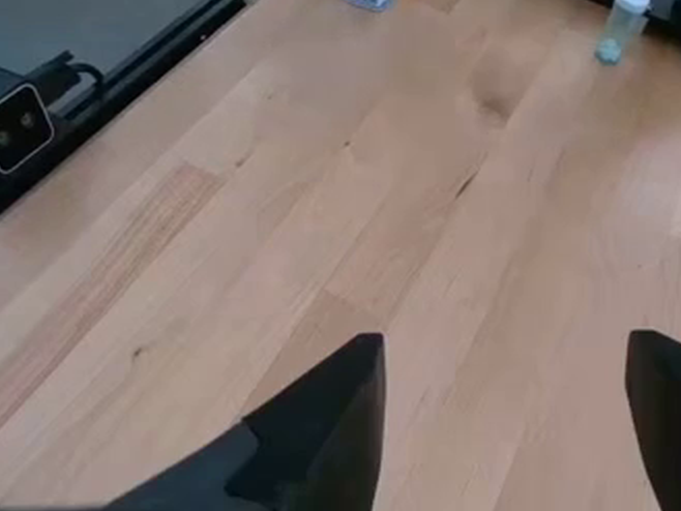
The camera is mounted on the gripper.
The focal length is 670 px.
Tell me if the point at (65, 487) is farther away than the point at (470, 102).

No.

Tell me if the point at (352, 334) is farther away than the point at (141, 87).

No.

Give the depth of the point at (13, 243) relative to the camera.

~421 mm.

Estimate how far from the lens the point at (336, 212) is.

~446 mm.

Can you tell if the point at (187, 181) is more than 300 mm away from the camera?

Yes.

